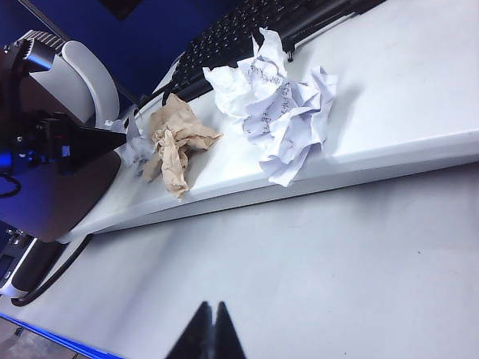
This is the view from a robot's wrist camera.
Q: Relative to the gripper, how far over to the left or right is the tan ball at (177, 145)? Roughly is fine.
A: Left by 6 cm.
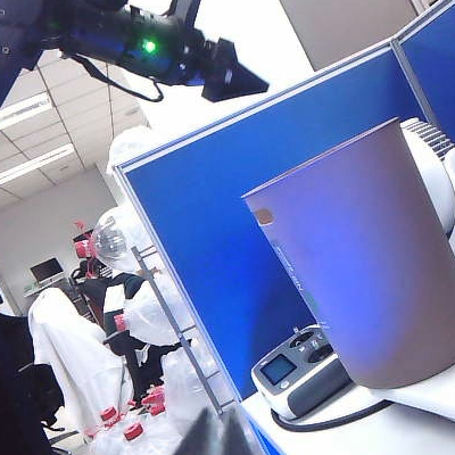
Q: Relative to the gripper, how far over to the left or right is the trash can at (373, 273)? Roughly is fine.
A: Right by 11 cm.
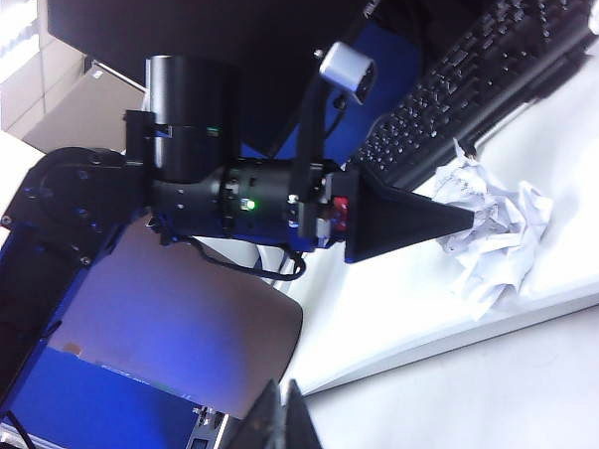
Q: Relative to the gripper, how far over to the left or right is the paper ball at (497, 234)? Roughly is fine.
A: Right by 11 cm.
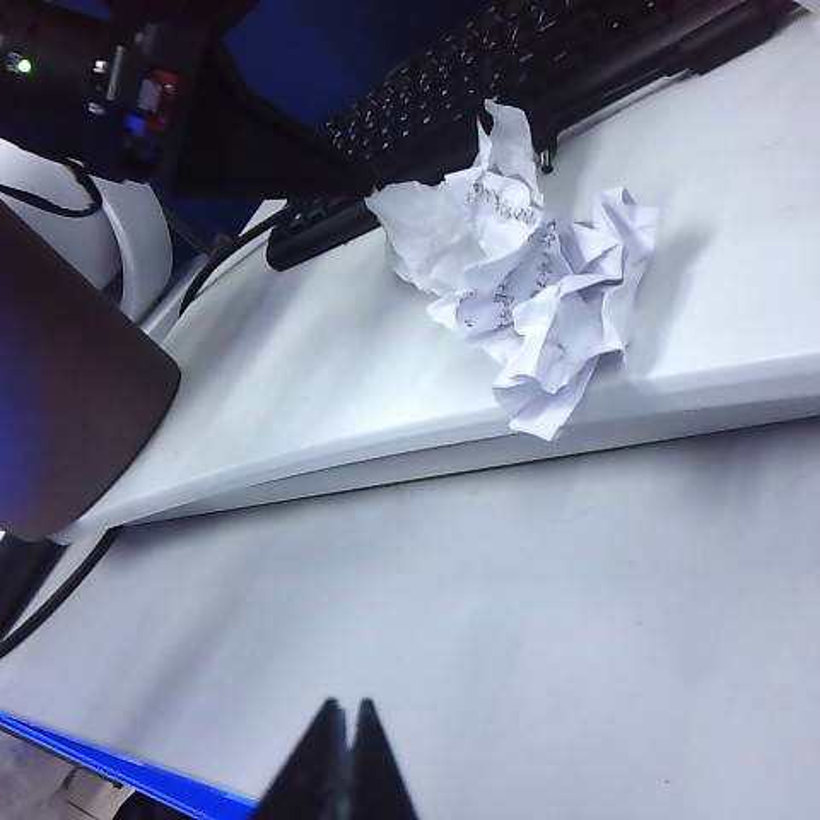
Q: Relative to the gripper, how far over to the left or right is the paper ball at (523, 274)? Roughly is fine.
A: Right by 4 cm.
